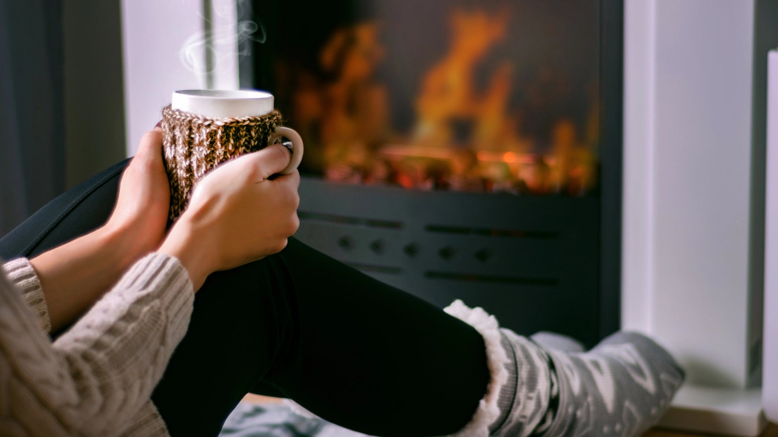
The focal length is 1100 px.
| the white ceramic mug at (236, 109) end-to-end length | 4 inches |
